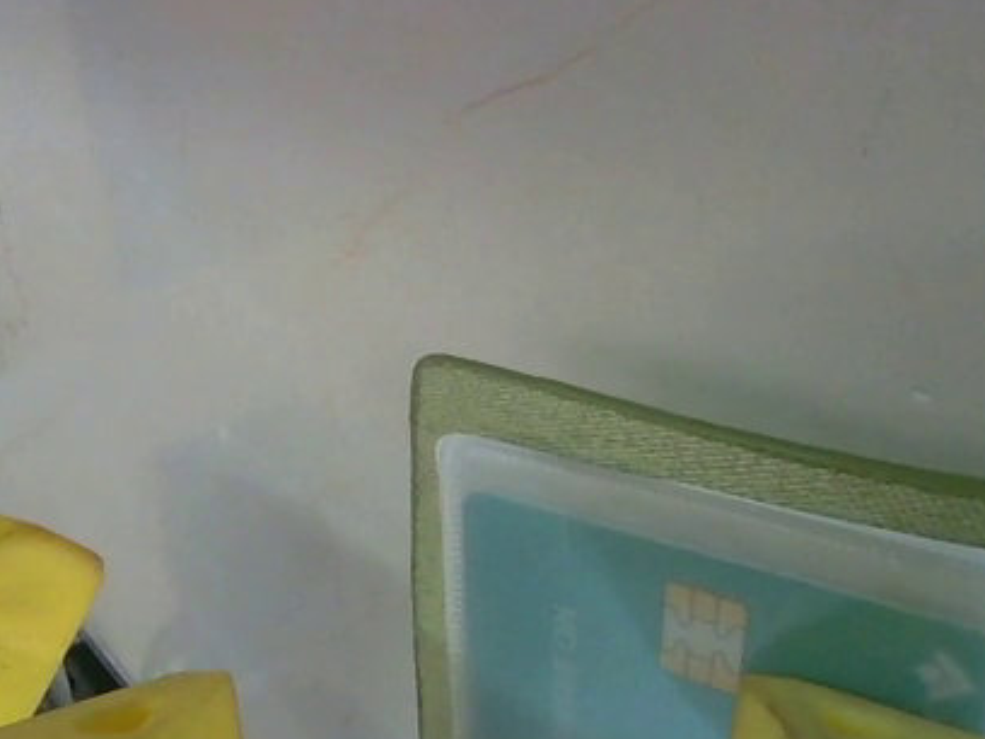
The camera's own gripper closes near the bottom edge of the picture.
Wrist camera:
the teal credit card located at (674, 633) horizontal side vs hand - Right.
